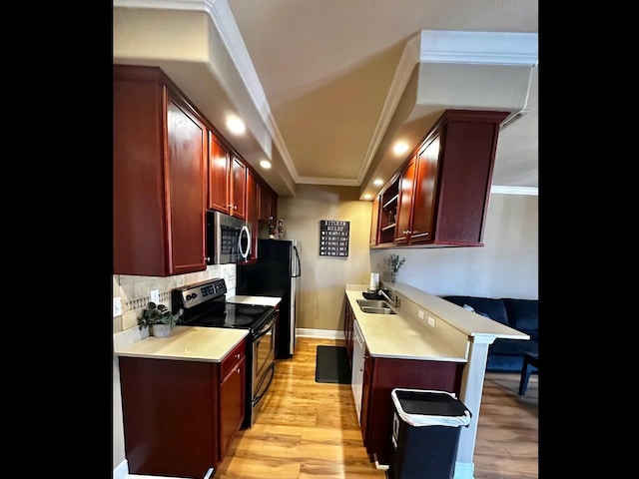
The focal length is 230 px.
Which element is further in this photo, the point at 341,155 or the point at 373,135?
the point at 341,155

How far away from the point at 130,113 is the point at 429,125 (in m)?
1.65

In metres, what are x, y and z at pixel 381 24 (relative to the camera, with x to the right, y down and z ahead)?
(0.29, -1.01, 1.10)

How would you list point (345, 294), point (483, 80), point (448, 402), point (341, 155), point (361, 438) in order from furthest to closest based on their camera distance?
point (345, 294) > point (341, 155) > point (361, 438) > point (448, 402) > point (483, 80)

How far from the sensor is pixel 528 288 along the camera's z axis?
3.78 m

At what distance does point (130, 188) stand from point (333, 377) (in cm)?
267

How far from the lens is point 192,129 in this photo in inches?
55.1

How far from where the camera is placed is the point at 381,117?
186 cm

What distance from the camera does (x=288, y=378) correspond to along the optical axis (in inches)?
105

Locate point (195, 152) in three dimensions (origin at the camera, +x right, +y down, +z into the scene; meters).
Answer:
(-0.77, -0.54, 1.45)

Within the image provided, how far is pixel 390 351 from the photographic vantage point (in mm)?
1597

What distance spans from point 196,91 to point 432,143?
1429 mm

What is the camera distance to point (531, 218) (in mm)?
3764

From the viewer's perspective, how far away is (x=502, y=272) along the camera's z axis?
149 inches

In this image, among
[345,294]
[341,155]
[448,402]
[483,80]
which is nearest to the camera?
[483,80]

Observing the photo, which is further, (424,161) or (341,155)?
(341,155)

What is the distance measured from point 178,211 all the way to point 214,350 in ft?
2.87

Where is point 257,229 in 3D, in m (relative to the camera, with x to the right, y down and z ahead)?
(-0.74, -0.12, 2.79)

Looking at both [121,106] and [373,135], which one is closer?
[121,106]

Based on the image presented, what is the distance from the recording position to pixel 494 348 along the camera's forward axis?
2996 mm

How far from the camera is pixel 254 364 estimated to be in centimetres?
189

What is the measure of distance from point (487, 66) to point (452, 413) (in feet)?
6.27

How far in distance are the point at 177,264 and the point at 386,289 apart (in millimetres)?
2690
